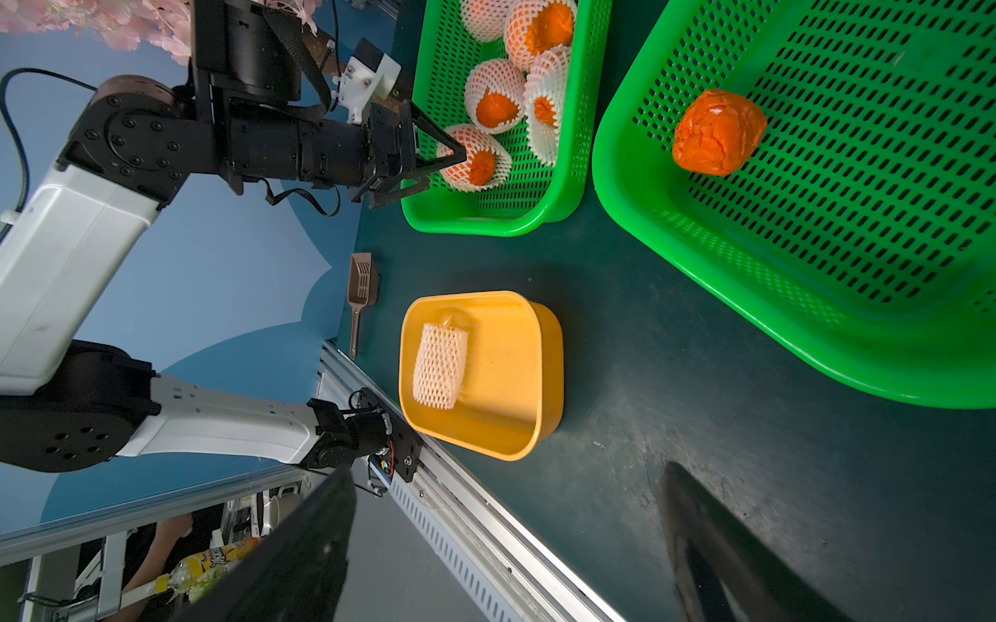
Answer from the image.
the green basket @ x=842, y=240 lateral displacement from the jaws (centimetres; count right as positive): +24.6
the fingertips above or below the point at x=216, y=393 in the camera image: below
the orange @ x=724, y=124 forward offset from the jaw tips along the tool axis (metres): 0.217
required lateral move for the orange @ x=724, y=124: right
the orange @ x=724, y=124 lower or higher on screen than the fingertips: higher
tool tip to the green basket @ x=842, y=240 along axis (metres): 0.180
